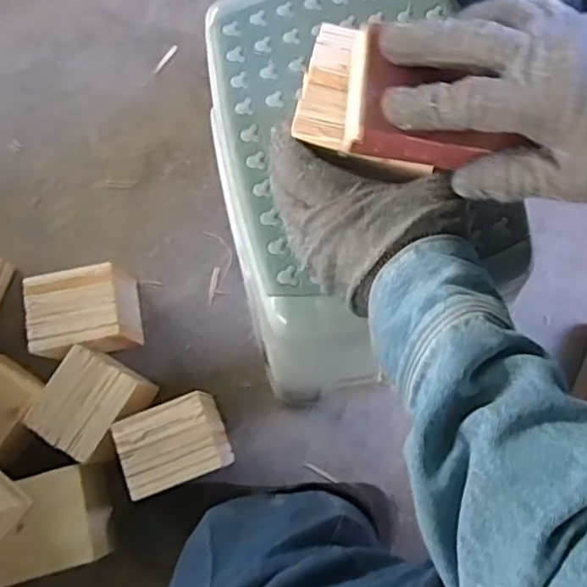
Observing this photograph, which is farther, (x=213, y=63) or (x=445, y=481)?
(x=213, y=63)

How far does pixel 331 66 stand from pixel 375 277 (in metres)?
0.14

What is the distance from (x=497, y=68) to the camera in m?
0.33

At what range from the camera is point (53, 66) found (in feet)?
2.89

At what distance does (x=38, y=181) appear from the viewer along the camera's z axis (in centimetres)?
82.8

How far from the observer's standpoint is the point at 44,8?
89.1cm

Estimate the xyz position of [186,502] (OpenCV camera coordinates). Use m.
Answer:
(-0.117, 0.232, 0.740)

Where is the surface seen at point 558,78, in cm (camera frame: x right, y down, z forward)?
(13.2, -10.8, 30.8)

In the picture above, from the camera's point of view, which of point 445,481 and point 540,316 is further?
point 540,316

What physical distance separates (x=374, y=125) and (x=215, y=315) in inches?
18.43

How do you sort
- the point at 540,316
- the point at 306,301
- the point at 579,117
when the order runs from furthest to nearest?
1. the point at 540,316
2. the point at 306,301
3. the point at 579,117

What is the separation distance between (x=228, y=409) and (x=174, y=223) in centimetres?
23.9

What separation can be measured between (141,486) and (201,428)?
7.9 cm

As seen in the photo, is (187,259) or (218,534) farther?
(187,259)

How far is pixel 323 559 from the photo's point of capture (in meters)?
0.35

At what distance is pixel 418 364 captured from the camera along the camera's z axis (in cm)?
33.9

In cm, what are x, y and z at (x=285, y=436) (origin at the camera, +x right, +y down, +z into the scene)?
(-0.8, 16.3, 74.5)

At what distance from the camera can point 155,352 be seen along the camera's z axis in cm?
77.9

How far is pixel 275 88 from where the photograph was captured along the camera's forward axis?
0.51 m

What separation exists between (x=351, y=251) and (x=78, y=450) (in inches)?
16.48

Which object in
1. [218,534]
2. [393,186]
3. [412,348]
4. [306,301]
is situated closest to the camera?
[412,348]

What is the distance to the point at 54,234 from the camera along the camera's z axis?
81.5cm

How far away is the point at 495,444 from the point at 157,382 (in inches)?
21.53
